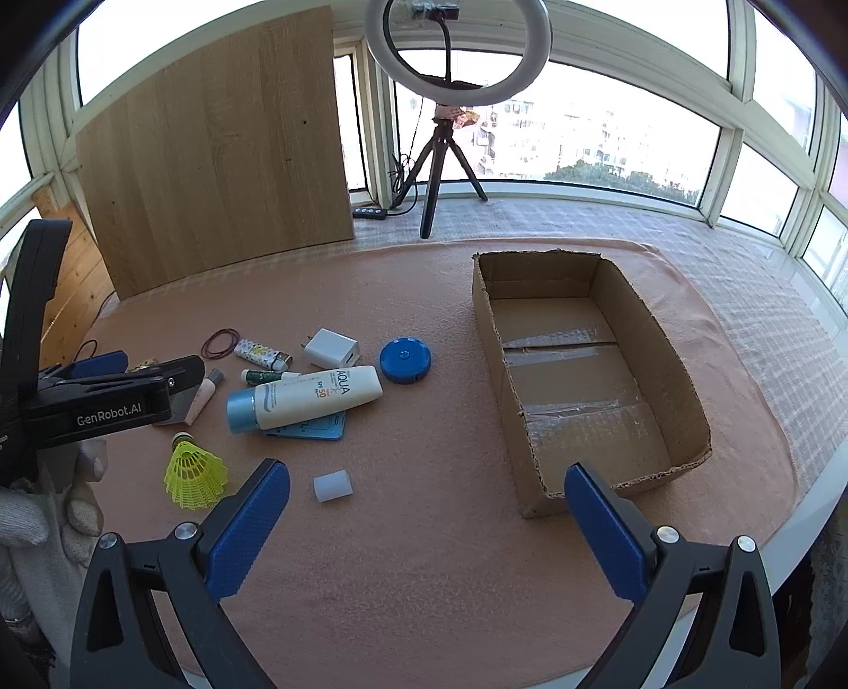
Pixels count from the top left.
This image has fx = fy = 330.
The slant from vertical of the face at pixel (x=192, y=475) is 36 degrees.
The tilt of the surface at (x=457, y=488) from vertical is 90 degrees.
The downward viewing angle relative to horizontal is 48 degrees.
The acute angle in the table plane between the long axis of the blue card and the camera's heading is 76 degrees.
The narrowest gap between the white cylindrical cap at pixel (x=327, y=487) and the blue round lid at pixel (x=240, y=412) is 2.7 inches.
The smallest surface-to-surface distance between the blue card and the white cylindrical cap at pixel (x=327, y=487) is 1.4 inches.
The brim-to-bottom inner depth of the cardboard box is 2.4 inches.
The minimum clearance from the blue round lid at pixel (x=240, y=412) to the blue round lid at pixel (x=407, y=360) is 4.7 inches.
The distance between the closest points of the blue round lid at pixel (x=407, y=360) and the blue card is 2.1 inches.
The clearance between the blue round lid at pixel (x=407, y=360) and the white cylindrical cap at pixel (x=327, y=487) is 3.9 inches.
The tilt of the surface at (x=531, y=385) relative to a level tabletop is 1 degree.
